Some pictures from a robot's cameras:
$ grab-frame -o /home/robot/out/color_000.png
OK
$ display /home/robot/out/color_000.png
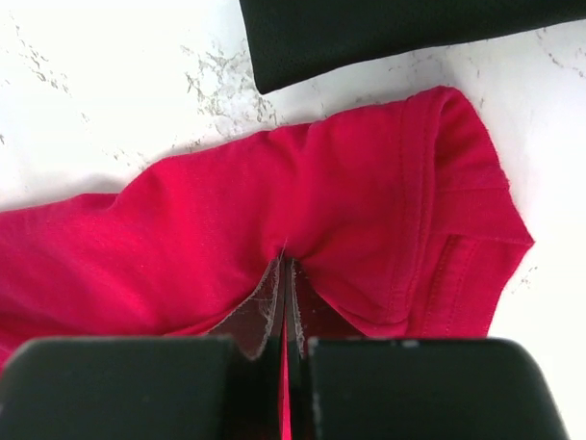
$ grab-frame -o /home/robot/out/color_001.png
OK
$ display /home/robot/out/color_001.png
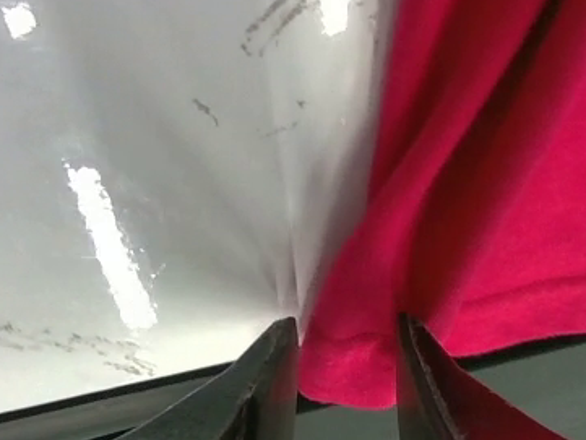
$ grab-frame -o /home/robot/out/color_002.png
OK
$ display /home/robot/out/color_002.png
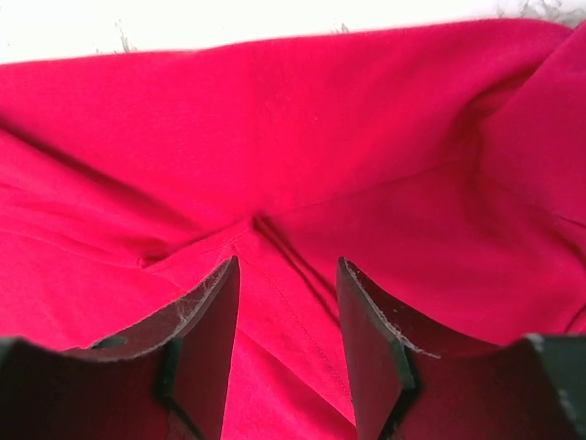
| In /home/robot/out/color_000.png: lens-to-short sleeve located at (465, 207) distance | 0.124 m |
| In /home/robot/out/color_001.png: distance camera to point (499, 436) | 0.077 m |
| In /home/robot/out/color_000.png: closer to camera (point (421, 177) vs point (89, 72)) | point (421, 177) |
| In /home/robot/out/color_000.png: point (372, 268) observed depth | 0.137 m |
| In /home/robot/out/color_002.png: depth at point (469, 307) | 0.150 m |
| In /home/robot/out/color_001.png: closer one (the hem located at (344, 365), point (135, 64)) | point (135, 64) |
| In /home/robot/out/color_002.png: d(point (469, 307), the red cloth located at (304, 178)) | 0.083 m |
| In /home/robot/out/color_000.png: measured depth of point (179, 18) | 0.134 m |
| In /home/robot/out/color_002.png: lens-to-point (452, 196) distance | 0.137 m |
